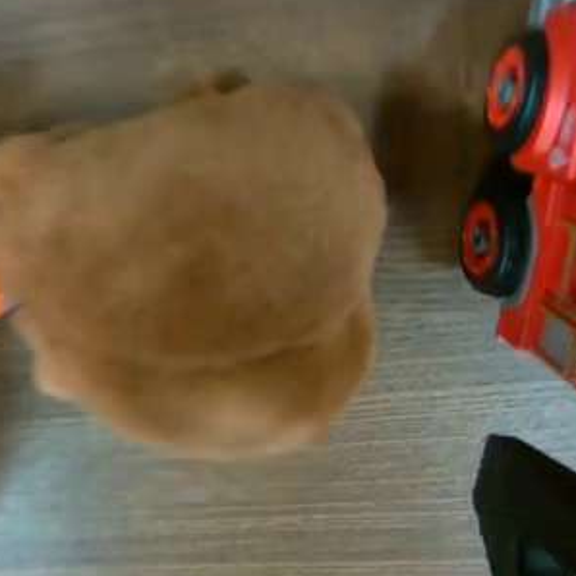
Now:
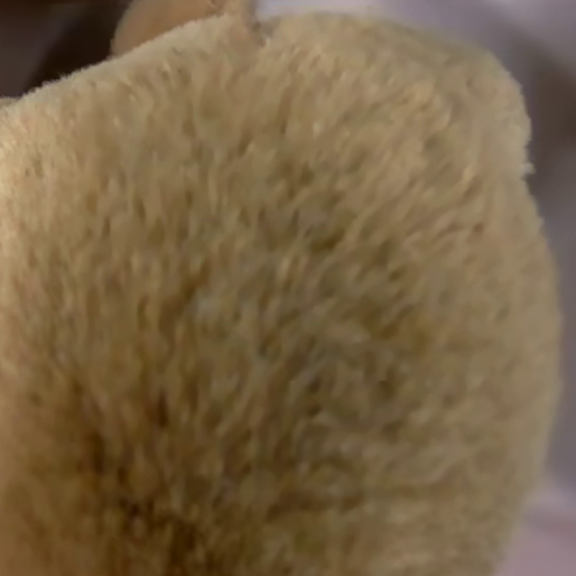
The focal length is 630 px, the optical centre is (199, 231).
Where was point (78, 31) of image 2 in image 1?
out of view
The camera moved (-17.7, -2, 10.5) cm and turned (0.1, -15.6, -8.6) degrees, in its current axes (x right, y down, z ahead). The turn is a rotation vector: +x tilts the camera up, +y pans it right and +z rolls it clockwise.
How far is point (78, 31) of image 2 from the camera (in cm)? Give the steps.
Match in image 1: out of view, so can't triangulate
Estimated depth: about 15.3 cm
